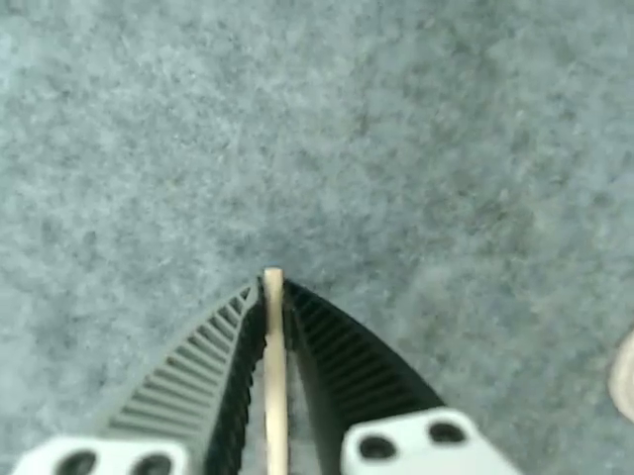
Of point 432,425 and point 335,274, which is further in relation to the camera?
point 335,274

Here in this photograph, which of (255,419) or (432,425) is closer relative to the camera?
(432,425)

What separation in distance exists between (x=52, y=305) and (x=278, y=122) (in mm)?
81

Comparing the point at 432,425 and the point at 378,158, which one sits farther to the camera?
the point at 378,158

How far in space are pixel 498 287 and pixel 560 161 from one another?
42mm

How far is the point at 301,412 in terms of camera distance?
13.8 centimetres

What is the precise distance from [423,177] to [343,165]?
2.4cm

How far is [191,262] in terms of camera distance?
130mm

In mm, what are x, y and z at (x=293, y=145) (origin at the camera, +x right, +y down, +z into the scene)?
(-6, -27, 128)

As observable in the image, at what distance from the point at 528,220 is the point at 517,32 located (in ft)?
0.178

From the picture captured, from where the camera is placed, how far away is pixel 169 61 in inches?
4.70

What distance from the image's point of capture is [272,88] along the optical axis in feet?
0.410

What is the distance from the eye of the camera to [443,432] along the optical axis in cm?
7.6

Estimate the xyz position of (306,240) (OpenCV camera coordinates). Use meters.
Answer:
(-0.003, 0.000, 0.132)

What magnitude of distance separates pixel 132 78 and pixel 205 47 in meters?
0.021

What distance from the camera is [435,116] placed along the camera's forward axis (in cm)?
13.0

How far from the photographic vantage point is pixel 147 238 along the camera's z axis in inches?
4.99

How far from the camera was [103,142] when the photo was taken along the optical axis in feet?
0.391

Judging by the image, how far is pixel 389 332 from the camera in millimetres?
138

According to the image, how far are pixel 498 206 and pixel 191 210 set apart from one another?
91mm

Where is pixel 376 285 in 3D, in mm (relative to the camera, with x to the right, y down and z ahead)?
(19, 14, 136)
